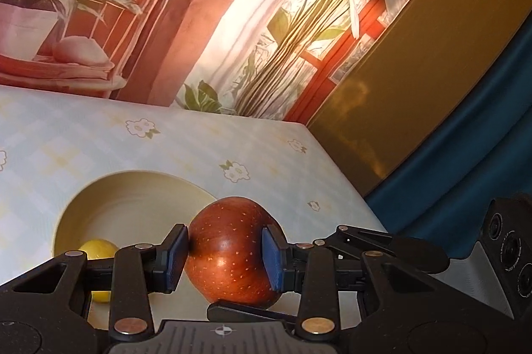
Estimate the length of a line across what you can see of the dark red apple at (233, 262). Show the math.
Actual span: about 5.4 cm
Edge pixels: (233, 197), (233, 302)
Span in pixels = 302 - 197 = 105 px
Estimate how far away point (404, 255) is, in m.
0.183
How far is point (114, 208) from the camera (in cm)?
27.8
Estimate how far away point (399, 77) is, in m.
0.702
